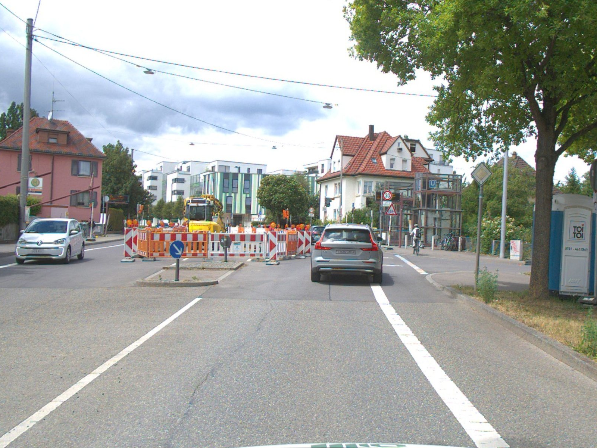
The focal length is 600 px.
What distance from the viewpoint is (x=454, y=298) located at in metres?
12.6

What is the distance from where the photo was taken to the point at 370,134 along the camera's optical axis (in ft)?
254

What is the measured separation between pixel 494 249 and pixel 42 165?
43.4 meters

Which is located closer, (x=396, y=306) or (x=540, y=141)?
(x=396, y=306)

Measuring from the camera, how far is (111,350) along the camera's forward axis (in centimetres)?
723

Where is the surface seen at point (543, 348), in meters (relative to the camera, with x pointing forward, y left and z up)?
(7.54, -3.12, -1.51)

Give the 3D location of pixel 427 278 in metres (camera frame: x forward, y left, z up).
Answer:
(17.03, -3.68, -1.48)

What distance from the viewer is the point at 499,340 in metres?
8.03

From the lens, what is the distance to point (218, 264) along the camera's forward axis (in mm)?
20012

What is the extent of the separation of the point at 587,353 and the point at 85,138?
204ft

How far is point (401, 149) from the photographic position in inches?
2846

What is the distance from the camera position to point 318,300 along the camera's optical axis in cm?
1188

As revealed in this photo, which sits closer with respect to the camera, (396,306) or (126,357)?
(126,357)

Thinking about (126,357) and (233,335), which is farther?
(233,335)

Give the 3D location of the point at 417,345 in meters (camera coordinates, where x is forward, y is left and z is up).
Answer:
(7.65, -1.53, -1.48)

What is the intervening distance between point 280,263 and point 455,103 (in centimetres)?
950

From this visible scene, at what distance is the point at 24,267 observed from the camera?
1912 centimetres

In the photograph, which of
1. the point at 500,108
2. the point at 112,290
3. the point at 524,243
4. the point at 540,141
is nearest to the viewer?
the point at 540,141

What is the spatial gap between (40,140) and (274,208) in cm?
2763

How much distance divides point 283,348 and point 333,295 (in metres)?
5.49

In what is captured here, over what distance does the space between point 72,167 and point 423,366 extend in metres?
58.9

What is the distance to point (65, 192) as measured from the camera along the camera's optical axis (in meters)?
59.8

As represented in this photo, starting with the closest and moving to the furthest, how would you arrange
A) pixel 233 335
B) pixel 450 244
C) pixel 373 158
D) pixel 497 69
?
pixel 233 335 < pixel 497 69 < pixel 450 244 < pixel 373 158
